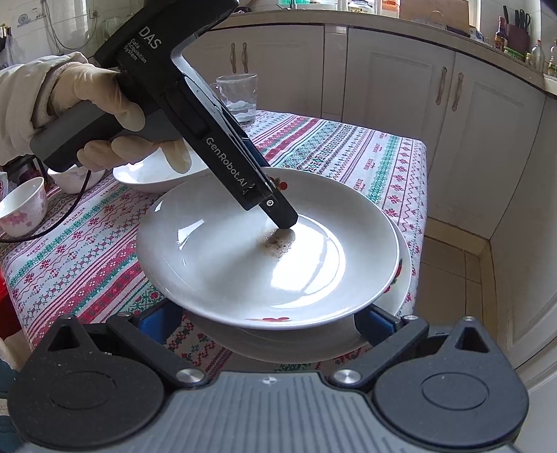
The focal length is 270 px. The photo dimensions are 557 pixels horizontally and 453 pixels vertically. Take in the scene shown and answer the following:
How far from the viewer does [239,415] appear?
43mm

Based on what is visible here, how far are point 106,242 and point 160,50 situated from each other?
21.3 cm

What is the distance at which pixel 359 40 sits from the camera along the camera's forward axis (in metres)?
0.72

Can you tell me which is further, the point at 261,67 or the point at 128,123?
the point at 261,67

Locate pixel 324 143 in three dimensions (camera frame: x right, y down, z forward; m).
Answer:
(0.074, -0.136, 0.416)

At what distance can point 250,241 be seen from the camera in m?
0.18

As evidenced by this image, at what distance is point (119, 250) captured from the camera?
23.4 cm

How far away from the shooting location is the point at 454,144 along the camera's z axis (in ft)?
2.54

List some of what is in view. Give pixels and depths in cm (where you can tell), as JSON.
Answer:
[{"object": "glass mug", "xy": [238, 95]}, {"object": "small bowl", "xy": [74, 178], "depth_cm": 29.9}, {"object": "floral cup", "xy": [21, 206]}, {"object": "brown crumb stain", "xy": [279, 238], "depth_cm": 17.8}]

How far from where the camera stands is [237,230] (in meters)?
0.18

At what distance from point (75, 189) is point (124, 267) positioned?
0.21 metres

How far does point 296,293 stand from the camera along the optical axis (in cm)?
14.6

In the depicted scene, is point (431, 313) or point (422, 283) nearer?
point (431, 313)

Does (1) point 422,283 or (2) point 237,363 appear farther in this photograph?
(1) point 422,283

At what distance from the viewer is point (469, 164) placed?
776 millimetres

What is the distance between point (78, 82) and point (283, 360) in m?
0.21

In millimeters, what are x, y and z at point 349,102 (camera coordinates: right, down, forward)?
(266, -464, 896)

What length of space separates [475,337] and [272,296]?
105 millimetres
